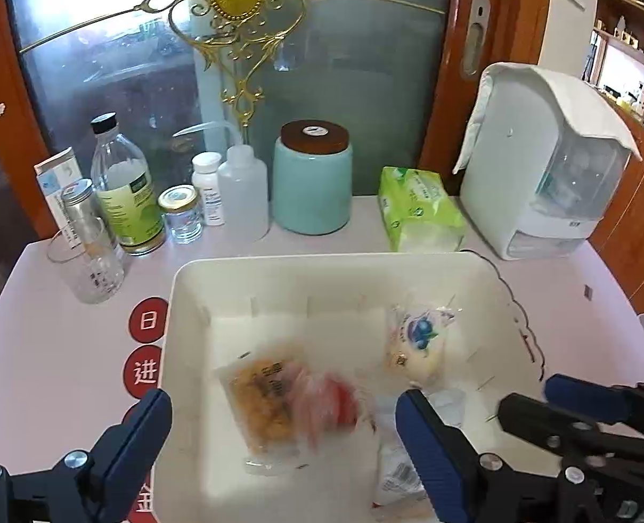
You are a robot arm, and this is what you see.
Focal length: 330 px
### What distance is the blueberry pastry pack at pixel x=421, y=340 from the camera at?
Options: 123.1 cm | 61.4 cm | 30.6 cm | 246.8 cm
30.6 cm

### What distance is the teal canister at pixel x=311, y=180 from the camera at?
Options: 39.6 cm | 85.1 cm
39.6 cm

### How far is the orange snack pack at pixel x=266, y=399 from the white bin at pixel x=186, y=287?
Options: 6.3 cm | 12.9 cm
12.9 cm

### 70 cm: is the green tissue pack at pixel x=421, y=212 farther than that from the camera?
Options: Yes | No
No

